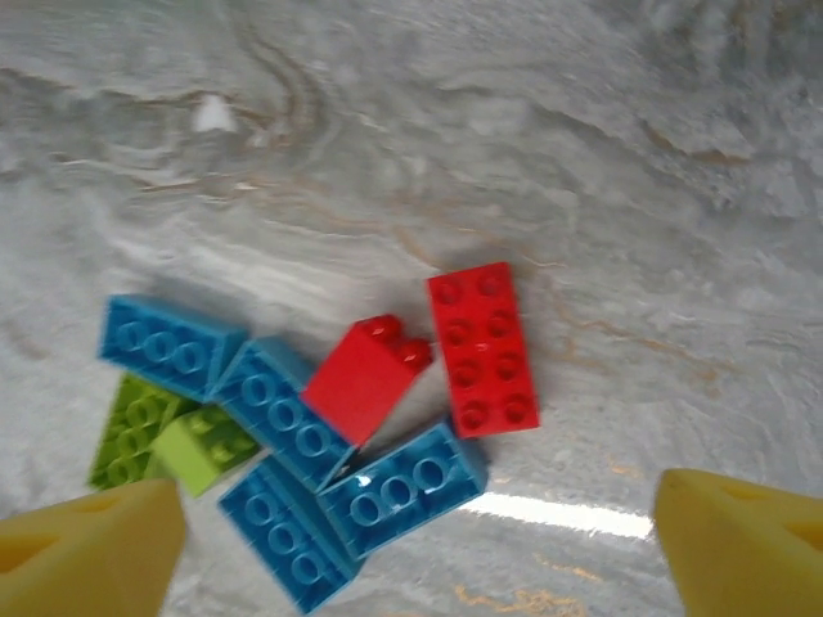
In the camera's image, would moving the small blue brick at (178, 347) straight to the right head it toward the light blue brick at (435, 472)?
Yes

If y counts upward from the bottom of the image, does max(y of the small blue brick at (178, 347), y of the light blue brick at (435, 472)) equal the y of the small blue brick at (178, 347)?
Yes

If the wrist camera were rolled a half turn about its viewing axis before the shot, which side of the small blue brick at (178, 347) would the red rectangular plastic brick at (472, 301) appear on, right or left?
Left

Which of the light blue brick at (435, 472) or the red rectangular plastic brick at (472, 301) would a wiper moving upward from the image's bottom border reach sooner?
The light blue brick

